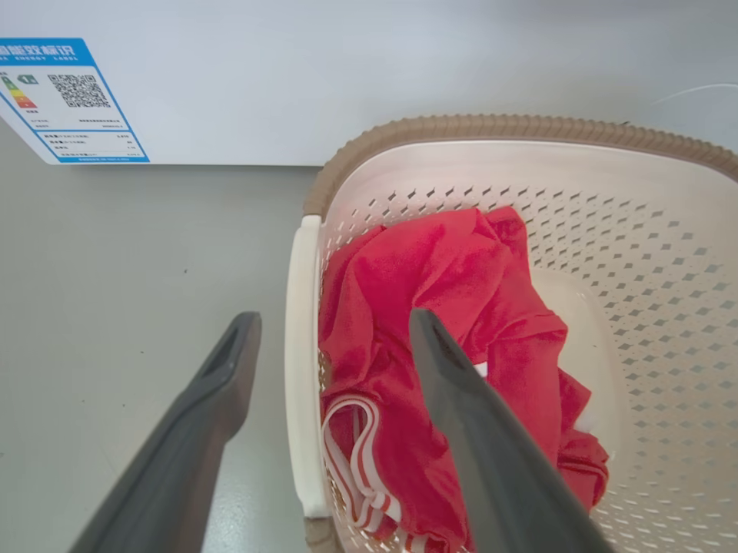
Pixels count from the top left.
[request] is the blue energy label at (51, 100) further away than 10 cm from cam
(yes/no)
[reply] Yes
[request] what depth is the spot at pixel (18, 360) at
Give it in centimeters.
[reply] 24.0 cm
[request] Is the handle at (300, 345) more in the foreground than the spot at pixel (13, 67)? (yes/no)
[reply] Yes
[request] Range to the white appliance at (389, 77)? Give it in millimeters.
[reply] 237 mm
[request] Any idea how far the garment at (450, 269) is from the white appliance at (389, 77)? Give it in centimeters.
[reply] 12.5 cm
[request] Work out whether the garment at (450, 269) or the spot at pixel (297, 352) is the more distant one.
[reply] The garment at (450, 269)
